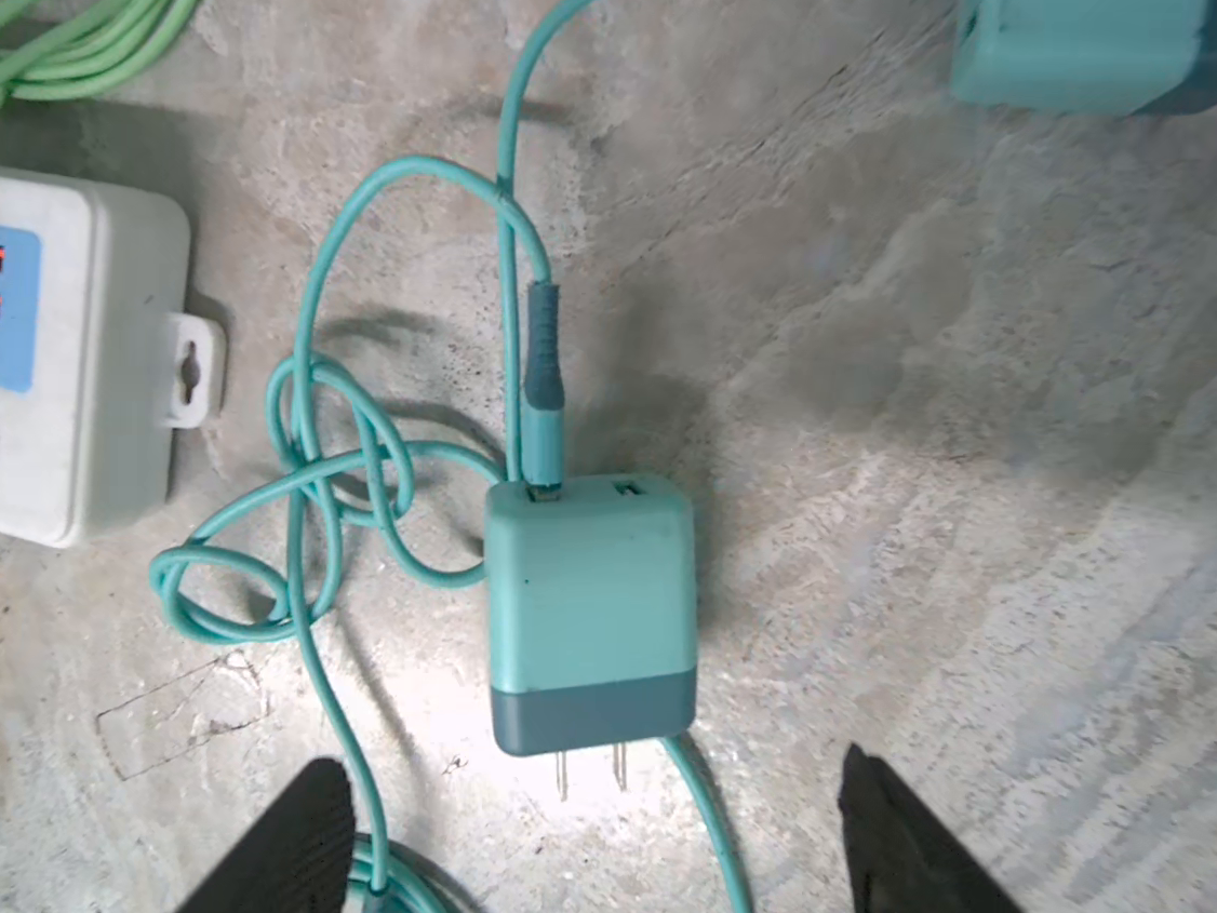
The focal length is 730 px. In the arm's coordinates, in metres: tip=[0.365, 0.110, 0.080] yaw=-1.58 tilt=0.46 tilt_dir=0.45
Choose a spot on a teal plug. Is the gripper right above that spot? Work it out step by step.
Teal plug: pixel (590, 620)
Going straight down, the gripper lands at: (633, 651)
Offset right in the image ≈ -0.008 m
Offset up in the image ≈ 0.006 m
Image right, in the arm's axes = (cos(yaw), sin(yaw)) = (cos(-1.58), sin(-1.58)) = (-0.009, -1.000)
Image up, in the arm's axes = (-sin(yaw), cos(yaw)) = (1.000, -0.009)
Move = offset right × image right + offset up × image up = -0.008 × (-0.009, -1.000) + 0.006 × (1.000, -0.009) = (0.006, 0.008) m
Target = tip + move = (0.365, 0.110) + (0.006, 0.008) = (0.371, 0.118) m
Distance to move = √(0.006² + 0.008²) = 0.010 m
Lined up (within 0.02 m)? 0.010 < 0.02, so yes
